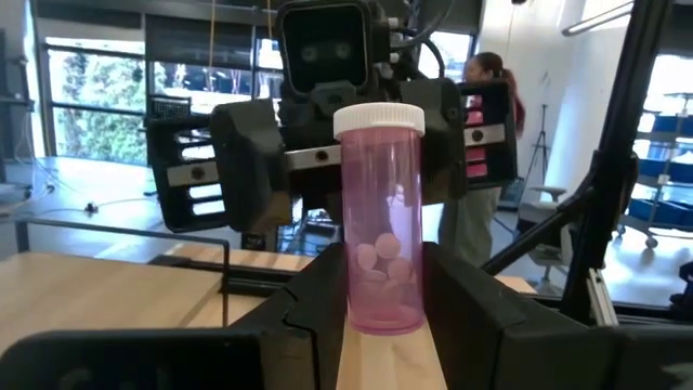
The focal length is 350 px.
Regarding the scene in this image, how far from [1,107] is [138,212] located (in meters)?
1.628

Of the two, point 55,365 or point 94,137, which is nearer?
point 55,365

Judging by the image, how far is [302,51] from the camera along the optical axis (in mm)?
186

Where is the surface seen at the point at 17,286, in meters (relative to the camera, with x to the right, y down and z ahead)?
(-0.265, 0.070, 0.277)

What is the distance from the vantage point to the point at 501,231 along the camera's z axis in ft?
13.040

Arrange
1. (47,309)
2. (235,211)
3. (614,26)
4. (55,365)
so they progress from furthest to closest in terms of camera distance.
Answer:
(614,26)
(47,309)
(235,211)
(55,365)

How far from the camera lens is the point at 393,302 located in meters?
0.095

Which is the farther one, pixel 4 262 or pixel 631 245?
pixel 631 245

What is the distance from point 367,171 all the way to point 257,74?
455.3 cm

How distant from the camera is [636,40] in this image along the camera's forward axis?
50.0 centimetres

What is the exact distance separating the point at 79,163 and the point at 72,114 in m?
0.631

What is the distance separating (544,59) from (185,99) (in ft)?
14.537

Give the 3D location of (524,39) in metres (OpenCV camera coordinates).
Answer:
(2.191, -1.993, 4.364)

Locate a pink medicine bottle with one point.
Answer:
(381, 218)

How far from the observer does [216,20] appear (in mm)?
4132

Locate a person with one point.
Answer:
[463,230]

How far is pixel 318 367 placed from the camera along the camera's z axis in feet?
0.211

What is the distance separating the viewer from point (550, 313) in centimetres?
6.3

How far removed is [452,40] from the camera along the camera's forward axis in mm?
4436
